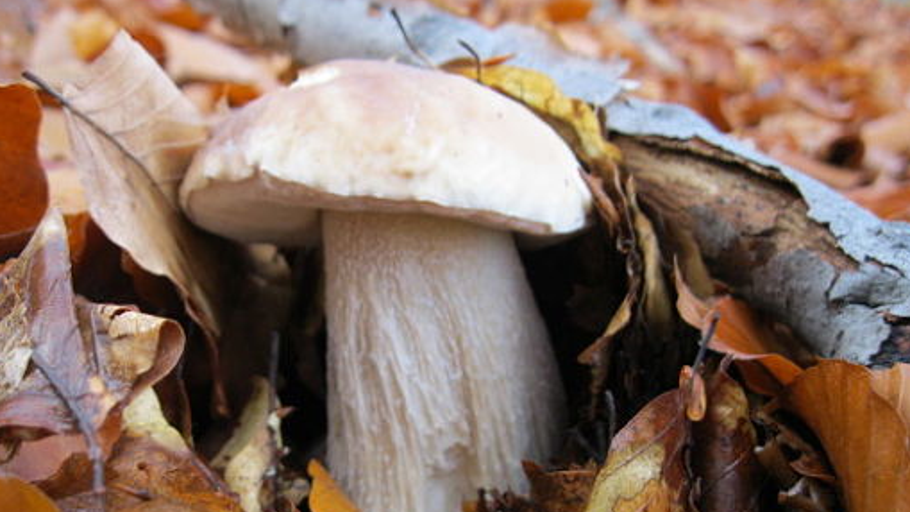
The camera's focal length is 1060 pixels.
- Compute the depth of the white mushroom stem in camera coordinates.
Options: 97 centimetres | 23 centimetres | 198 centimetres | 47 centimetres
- 23 centimetres
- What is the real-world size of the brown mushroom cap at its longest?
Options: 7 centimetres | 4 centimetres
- 7 centimetres
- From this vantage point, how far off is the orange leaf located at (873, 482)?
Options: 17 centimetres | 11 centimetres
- 17 centimetres
